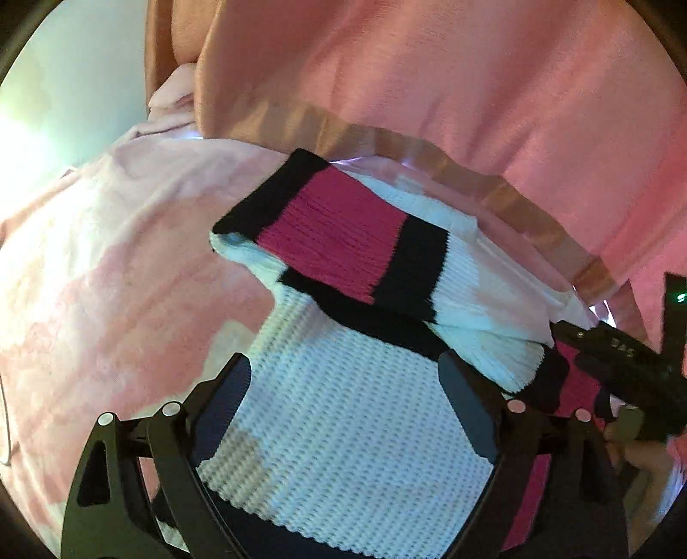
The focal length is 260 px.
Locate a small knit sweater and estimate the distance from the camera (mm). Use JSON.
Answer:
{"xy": [344, 422], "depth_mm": 153}

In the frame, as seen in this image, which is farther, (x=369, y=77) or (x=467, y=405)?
(x=369, y=77)

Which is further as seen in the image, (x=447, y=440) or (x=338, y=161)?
(x=338, y=161)

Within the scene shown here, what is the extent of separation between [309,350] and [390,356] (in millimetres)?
60

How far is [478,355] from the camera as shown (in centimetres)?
20.3

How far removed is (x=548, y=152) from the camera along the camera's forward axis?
0.672ft

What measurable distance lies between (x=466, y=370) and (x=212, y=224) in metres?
0.235

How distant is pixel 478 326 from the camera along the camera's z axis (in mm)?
214

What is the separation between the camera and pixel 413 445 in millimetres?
153

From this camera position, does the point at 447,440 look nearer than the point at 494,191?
Yes

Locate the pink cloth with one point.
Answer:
(107,280)

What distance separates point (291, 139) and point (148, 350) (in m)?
0.252

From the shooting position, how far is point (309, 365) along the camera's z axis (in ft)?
0.559

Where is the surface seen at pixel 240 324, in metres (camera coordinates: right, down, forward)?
(-0.076, 0.033, 0.184)

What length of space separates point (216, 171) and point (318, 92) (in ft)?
0.464

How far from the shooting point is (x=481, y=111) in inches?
7.79

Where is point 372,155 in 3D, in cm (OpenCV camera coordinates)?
(3.0, -13.6, 27.0)

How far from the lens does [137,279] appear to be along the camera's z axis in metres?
0.176

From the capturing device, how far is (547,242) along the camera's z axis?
287mm
